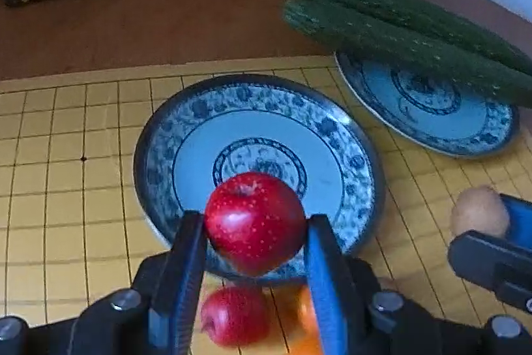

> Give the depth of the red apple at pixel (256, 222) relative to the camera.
10.5 centimetres
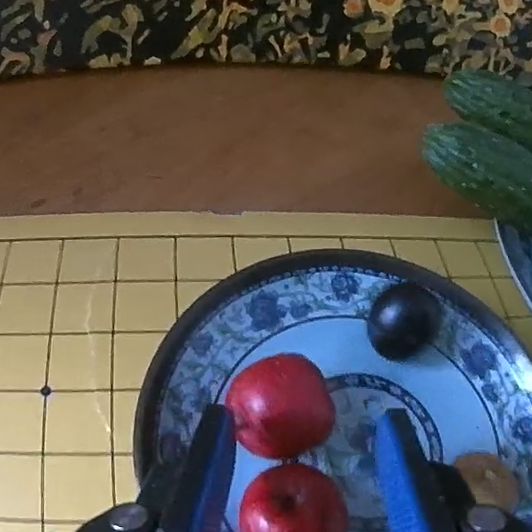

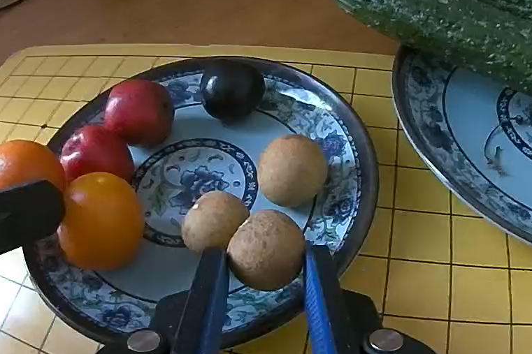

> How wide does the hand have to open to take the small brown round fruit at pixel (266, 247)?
2.1 centimetres
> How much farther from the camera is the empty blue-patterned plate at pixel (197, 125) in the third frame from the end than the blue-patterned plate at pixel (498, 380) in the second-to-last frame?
7.1 centimetres
